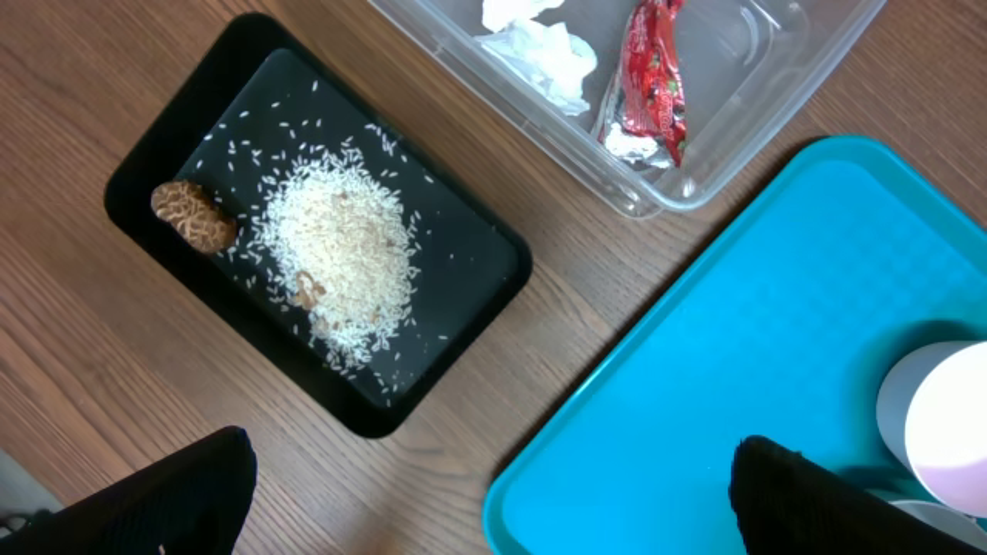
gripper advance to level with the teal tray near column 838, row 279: 26.4 centimeters
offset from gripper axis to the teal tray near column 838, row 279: 25.6 centimeters to the right, then 9.1 centimeters down
